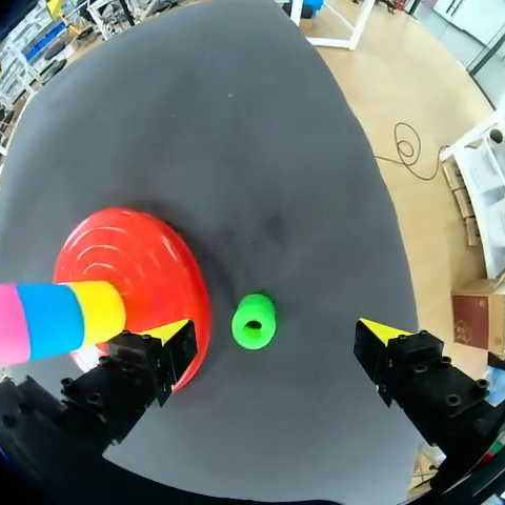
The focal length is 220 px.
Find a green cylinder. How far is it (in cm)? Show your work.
Pixel: (256, 320)
Edge pixels: (231, 321), (276, 321)
Span in the image = 276 − 231 = 45 px
True span ≈ 2.6 cm
Distance from the camera = focal length × true span ÷ span in the image = 220 × 2.6 ÷ 45 = 12.7 cm
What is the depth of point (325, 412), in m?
0.155
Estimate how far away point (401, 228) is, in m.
0.989
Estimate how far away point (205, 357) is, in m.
0.158
